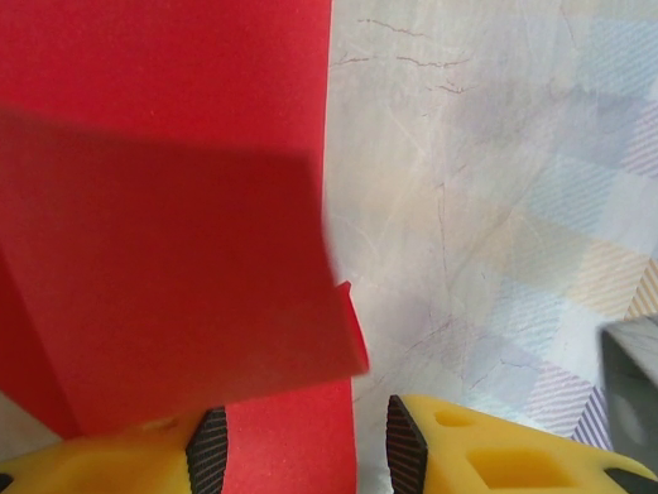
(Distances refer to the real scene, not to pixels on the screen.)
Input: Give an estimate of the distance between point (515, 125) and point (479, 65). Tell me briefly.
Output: About 1.4 inches.
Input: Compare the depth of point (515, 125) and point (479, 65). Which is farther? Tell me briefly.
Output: point (515, 125)
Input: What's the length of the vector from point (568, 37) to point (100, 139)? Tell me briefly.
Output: They're about 6.0 inches apart.
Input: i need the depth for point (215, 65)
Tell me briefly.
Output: I'd say 2.6 inches.
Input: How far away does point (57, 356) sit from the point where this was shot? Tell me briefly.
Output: Estimated at 2.6 inches.
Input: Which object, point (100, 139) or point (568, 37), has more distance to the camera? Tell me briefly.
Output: Probably point (568, 37).
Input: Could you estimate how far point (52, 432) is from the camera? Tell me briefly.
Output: 2.7 inches.
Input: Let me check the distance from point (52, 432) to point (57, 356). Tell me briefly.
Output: Around 0.5 inches, point to point.
